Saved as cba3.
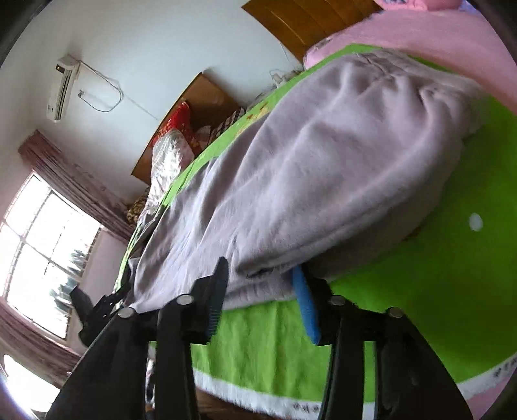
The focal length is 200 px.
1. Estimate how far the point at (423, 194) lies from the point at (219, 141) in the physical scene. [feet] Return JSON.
{"estimate_ft": 1.7}
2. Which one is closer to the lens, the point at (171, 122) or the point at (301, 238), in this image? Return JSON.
{"estimate": "point at (301, 238)"}
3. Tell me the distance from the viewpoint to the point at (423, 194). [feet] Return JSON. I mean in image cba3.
{"estimate_ft": 0.3}
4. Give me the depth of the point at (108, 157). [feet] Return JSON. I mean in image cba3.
{"estimate_ft": 6.1}
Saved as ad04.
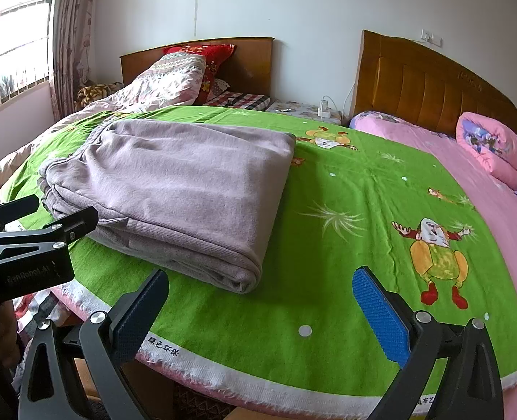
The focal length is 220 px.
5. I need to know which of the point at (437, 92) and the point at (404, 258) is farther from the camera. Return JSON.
{"estimate": "point at (437, 92)"}
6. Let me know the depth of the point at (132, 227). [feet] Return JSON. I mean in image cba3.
{"estimate_ft": 6.8}
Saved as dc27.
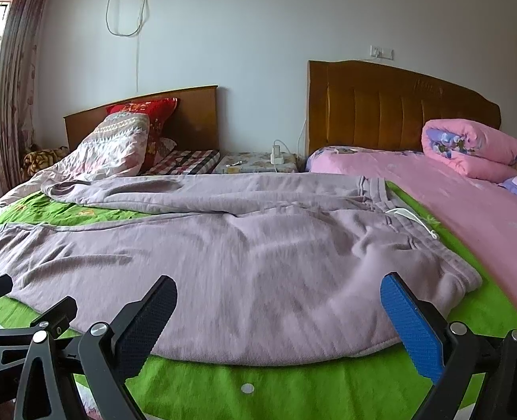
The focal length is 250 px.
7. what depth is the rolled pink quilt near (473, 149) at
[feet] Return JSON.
{"estimate_ft": 3.0}
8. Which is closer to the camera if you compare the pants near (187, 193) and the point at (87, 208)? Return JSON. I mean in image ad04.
{"estimate": "point at (87, 208)"}
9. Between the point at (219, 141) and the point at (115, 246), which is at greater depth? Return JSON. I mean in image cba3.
{"estimate": "point at (115, 246)"}
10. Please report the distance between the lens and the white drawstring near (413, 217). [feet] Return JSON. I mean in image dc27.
{"estimate_ft": 1.1}
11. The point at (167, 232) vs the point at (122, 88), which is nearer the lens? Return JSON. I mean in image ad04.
{"estimate": "point at (167, 232)"}
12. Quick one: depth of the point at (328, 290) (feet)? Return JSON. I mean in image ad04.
{"estimate_ft": 0.6}
